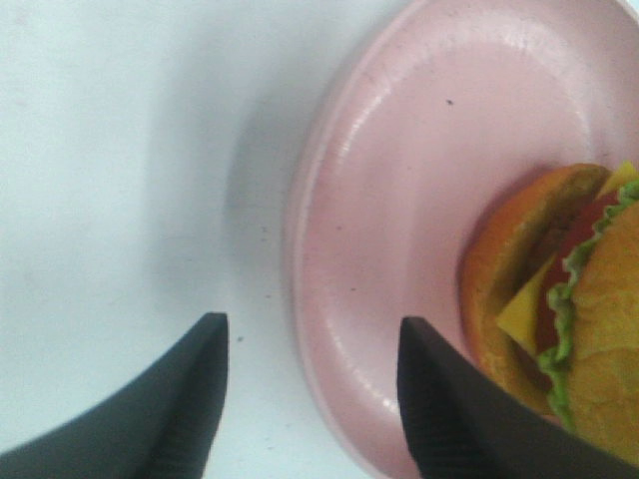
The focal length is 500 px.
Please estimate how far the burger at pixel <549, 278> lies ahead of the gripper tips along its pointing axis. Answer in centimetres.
~6.0 centimetres

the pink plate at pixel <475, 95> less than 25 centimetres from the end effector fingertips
Yes

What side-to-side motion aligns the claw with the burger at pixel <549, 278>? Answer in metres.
0.085 metres right

